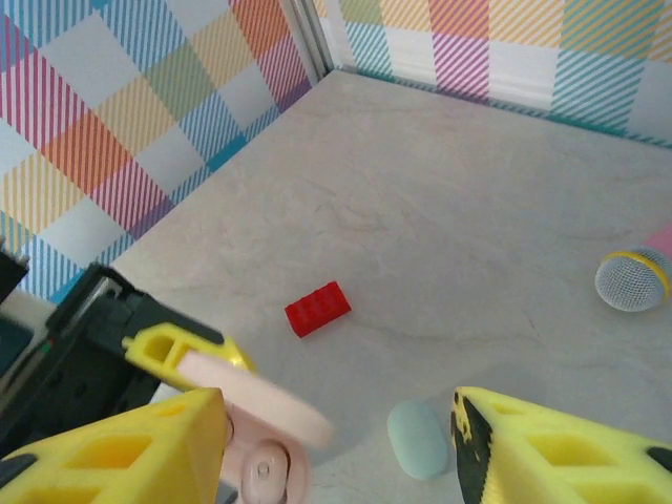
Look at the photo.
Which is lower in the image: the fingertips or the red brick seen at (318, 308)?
the fingertips
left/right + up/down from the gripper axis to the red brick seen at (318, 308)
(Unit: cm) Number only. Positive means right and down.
-1.6, 17.0
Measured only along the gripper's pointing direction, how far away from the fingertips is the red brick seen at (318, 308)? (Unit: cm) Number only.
29.5
